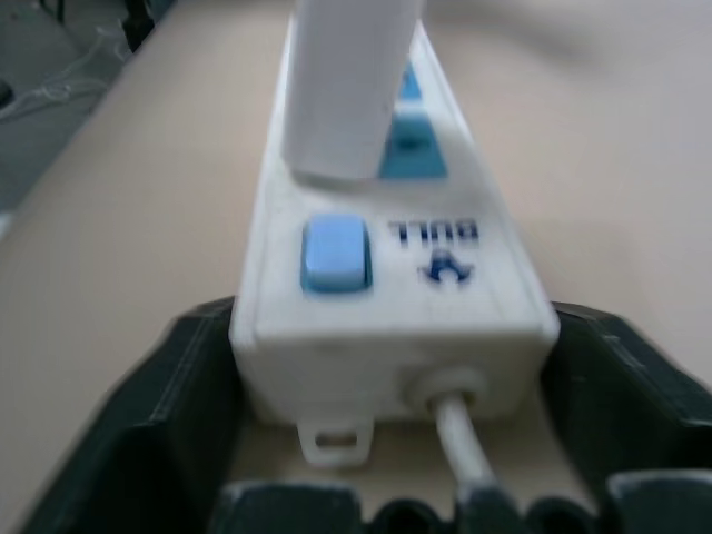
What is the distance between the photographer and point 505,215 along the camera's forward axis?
3.77 inches

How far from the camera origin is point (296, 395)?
0.267ft

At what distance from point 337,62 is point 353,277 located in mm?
40

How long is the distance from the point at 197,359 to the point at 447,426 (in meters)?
0.045

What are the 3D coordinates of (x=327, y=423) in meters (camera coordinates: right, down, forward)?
(-0.004, 0.031, 0.087)

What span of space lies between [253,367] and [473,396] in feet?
0.134

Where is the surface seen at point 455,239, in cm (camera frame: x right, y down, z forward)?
(2.1, -0.6, 9.0)

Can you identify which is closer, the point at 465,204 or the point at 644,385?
the point at 644,385

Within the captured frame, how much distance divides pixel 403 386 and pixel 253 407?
0.029 m

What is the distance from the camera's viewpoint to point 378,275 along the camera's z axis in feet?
0.273

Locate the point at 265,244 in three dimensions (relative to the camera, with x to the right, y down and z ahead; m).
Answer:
(-0.017, -0.005, 0.089)

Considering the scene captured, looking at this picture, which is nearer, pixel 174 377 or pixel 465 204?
pixel 174 377

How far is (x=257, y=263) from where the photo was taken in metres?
0.085

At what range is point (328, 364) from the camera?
7.7 cm

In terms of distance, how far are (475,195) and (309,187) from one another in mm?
38

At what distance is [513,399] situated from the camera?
8.4cm

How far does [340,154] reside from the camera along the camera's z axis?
0.097 m

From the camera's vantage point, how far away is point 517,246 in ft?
0.291

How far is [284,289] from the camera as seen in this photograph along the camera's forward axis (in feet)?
0.263

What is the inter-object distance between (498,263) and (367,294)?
2.7cm
